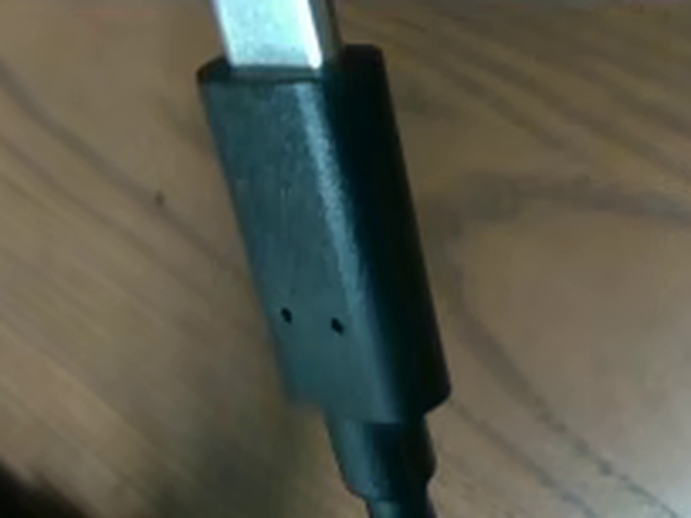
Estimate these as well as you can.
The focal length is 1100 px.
depth of the charger at pixel (326, 201)
A rough figure will do.
Roughly 0.08m.
What is the distance between the charger at pixel (326, 201) and the spot at pixel (177, 116), measured point to point? A rough figure will do.
Roughly 0.33m.
Given 0.2m, is the spot at pixel (82, 303) nearer the camera than that? Write 1 for yes and 0 for no.
0
Estimate depth: the spot at pixel (638, 418). A rough figure will do.
Roughly 0.28m.
What's the distance from my viewpoint to the spot at pixel (652, 103)? A rough figure will do.
Roughly 0.28m.
Give me the depth of the spot at pixel (269, 380). A rough figure will do.
Roughly 0.36m.
